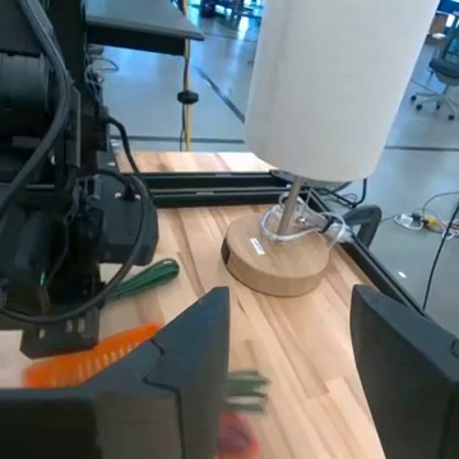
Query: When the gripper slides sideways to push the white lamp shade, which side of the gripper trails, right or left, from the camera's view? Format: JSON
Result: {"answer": "left"}
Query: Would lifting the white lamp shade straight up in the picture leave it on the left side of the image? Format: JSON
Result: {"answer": "no"}
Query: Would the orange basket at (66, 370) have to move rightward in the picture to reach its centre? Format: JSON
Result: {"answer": "yes"}
